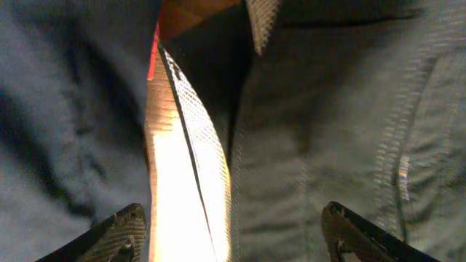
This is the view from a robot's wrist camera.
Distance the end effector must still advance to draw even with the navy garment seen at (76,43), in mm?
19
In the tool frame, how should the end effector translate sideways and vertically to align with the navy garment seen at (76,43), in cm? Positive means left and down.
[5.6, -6.4]
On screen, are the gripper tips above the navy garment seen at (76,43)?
no
